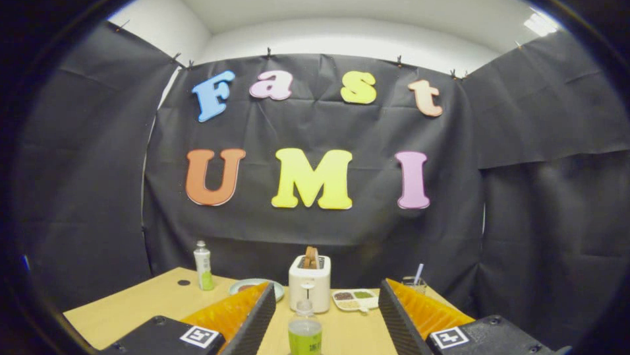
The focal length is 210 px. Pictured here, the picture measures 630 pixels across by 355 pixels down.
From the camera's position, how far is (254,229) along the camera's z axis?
86.4cm

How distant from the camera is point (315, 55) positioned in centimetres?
109.2

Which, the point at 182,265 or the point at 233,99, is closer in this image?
the point at 182,265

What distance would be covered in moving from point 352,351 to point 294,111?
1097 mm

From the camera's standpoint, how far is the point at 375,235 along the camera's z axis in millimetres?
851

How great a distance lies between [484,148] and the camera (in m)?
0.85

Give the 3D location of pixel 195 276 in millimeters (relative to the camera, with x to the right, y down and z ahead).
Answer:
(-546, 481, 736)

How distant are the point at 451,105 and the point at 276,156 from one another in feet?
3.31

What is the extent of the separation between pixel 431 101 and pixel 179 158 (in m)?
1.39

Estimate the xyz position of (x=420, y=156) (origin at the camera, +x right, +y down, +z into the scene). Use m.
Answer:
(0.503, -0.130, 0.927)

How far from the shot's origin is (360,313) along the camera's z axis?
1.722 feet

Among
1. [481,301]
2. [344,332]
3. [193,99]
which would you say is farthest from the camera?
[193,99]

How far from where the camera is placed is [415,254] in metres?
0.83

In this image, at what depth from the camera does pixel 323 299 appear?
21.53 inches

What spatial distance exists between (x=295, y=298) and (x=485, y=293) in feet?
3.15

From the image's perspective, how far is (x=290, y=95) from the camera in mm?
1031

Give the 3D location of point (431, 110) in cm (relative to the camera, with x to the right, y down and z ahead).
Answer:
(62.4, -43.9, 97.8)

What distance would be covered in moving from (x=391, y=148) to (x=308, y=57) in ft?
2.64

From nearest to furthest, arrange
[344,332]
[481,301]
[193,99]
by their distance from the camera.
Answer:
[344,332], [481,301], [193,99]

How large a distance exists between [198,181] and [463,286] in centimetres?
149.6

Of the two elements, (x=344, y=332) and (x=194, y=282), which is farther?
(x=194, y=282)

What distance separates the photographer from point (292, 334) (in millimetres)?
269

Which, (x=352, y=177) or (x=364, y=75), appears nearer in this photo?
(x=352, y=177)
